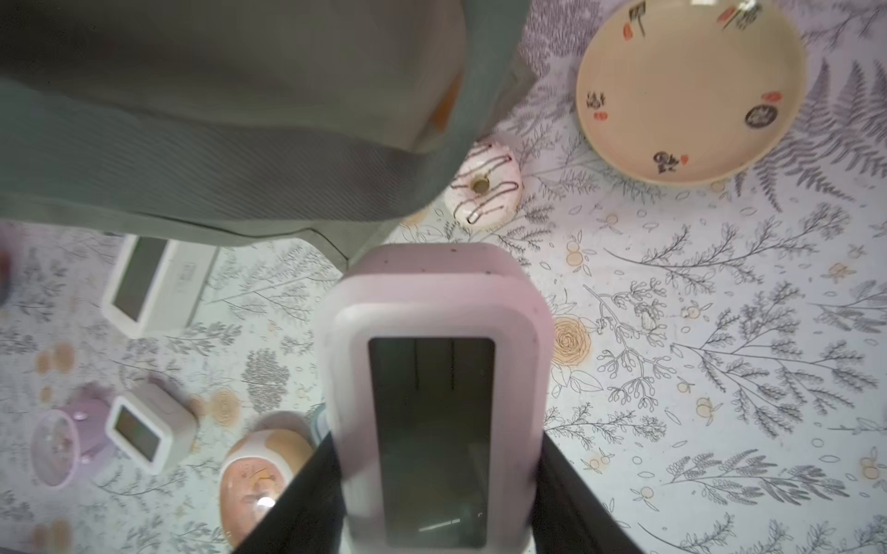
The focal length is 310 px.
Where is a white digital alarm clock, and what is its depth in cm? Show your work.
Location: (435, 326)
Edges: (326, 399), (545, 398)
Span in the image = sqrt((545 - 326)^2 + (399 - 398)^2) = 219 px
Actual span: about 5.2 cm
Depth = focal length * actual span / span in the image = 310 * 5.2 / 219 = 7.4 cm
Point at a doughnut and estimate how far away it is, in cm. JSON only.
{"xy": [485, 191], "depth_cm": 25.7}
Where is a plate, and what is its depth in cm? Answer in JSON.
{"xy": [691, 83], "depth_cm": 25.0}
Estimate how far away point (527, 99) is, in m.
0.284
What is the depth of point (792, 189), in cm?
23.4
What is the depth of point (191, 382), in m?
0.355
